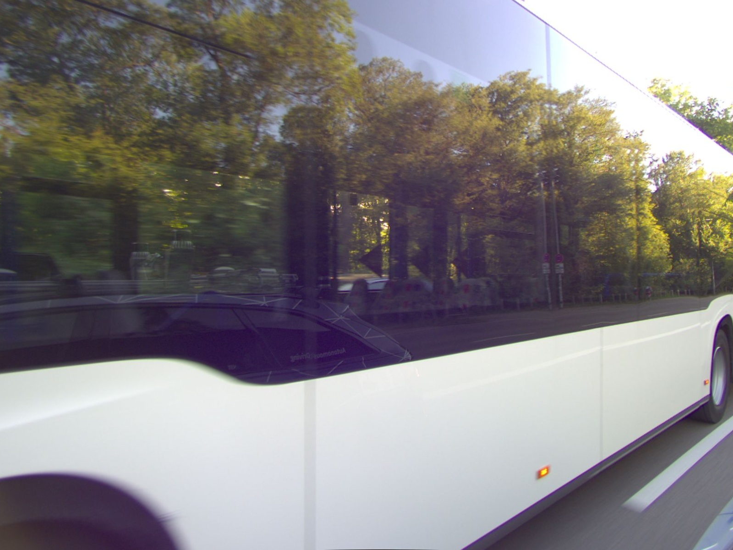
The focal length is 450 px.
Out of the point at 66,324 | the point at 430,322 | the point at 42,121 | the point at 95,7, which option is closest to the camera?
the point at 95,7

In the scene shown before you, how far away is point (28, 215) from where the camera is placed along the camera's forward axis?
3.00 meters

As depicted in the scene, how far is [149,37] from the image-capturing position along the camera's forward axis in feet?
3.66

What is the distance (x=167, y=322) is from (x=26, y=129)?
1528mm

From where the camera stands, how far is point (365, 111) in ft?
5.08

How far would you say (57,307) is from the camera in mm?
2390

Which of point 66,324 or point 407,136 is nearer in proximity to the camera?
point 407,136

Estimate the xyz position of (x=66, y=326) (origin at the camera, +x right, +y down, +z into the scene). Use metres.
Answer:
(-1.54, 0.26, 2.41)

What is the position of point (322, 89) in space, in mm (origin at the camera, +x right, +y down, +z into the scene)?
(-138, -569, 1446)

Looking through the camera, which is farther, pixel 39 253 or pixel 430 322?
pixel 430 322

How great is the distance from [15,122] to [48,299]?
1204 millimetres

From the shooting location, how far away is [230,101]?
1219 mm

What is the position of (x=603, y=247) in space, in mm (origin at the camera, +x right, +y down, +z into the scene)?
(4221, -464, 7935)

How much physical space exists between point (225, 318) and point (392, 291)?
59.2 inches

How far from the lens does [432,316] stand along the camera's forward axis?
4.73 metres

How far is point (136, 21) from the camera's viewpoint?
3.56ft

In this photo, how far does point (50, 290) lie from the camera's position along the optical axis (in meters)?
2.39

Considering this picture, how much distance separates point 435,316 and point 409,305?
2.31ft

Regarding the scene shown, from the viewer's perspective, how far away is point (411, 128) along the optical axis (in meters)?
1.69

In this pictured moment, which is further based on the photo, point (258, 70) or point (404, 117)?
point (404, 117)

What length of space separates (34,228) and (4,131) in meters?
0.58

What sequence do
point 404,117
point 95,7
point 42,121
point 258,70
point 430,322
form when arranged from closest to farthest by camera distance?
1. point 95,7
2. point 258,70
3. point 404,117
4. point 42,121
5. point 430,322

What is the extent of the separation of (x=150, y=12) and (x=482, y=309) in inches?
110
